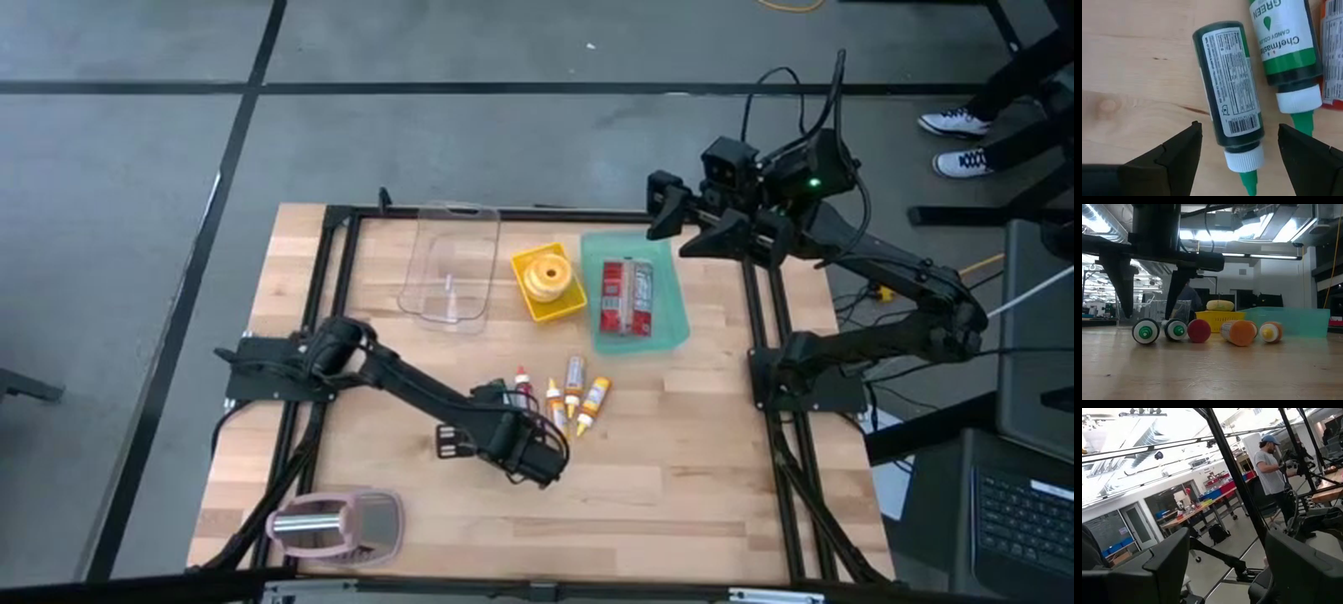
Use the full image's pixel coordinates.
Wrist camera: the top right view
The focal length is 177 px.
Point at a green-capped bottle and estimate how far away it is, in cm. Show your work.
Location: (1229, 93)
Edges: (1210, 114), (1259, 103)
Span in pixels = √((1259 - 1210)² + (114 - 103)²) = 50 px
True span ≈ 3.3 cm
Distance = focal length · true span / span in pixels = 177 · 3.3 / 50 = 11.7 cm
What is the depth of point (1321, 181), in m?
0.07
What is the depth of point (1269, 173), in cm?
15.4
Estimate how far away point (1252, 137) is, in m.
0.11
